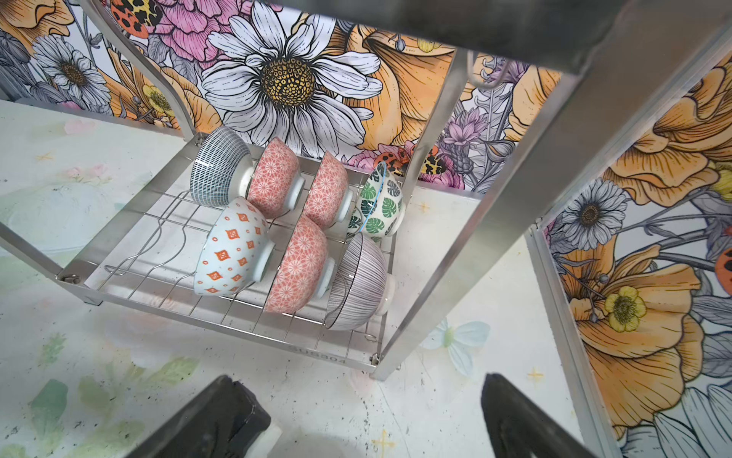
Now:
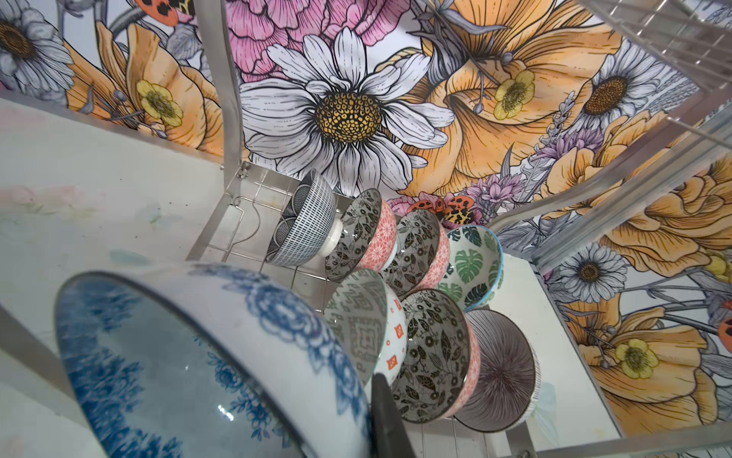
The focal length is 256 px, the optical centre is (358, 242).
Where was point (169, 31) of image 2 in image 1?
[146, 42]
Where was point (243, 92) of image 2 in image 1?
[205, 78]
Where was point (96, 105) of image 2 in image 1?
[127, 110]
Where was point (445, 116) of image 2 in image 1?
[370, 61]
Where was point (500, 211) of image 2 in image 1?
[472, 154]
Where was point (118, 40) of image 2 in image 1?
[122, 58]
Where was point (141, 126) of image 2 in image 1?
[155, 121]
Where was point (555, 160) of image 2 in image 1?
[513, 85]
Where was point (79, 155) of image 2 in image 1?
[110, 145]
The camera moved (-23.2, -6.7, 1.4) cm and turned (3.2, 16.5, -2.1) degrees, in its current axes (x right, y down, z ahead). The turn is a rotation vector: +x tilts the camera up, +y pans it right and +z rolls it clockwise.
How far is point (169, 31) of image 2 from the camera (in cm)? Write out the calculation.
Same point in image 1: (146, 42)
Lens distortion: small, but non-square pixels can throw off triangulation
Depth ≈ 33.2 cm
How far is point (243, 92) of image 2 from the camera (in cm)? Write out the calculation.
Same point in image 1: (205, 78)
Lens distortion: small, but non-square pixels can throw off triangulation
Depth ≈ 38.3 cm
